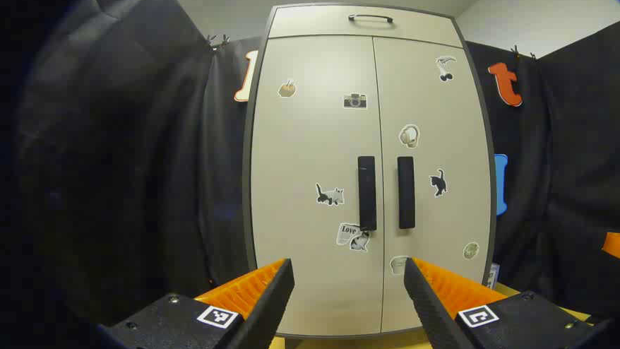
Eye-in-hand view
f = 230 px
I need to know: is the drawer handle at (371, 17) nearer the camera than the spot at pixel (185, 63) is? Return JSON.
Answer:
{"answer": true}
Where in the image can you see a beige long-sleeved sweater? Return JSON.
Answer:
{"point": null}
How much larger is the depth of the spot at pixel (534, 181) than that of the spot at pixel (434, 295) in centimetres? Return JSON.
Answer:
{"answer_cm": 43.1}
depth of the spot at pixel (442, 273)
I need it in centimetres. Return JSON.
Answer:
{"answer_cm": 10.5}
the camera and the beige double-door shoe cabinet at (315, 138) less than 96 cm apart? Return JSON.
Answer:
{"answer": true}
